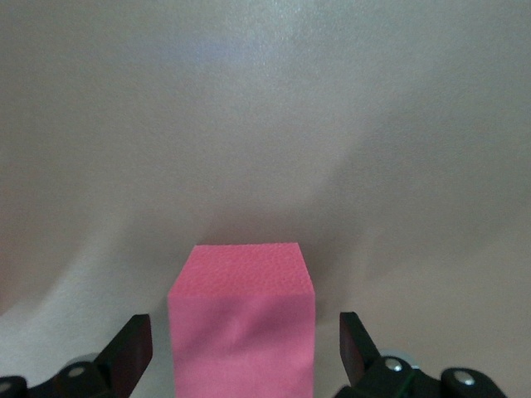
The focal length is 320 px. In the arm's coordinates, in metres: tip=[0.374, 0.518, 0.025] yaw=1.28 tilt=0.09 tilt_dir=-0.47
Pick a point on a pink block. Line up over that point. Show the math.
Pink block: pixel (242, 298)
Spot straight below the gripper: (246, 317)
Gap right in the image ≈ 0.002 m
Gap up in the image ≈ 0.029 m
Image right, in the arm's axes = (cos(yaw), sin(yaw)) = (cos(1.28), sin(1.28)) = (0.287, 0.958)
Image up, in the arm's axes = (-sin(yaw), cos(yaw)) = (-0.958, 0.287)
Move = gap right × image right + gap up × image up = 0.002 × (0.287, 0.958) + 0.029 × (-0.958, 0.287) = (-0.027, 0.010) m
Target = tip + move = (0.374, 0.518) + (-0.027, 0.010) = (0.347, 0.528) m
Distance to move = √((-0.027)² + 0.010²) = 0.029 m
Lined up before the move (within 0.02 m)? 0.029 ≥ 0.02, so no
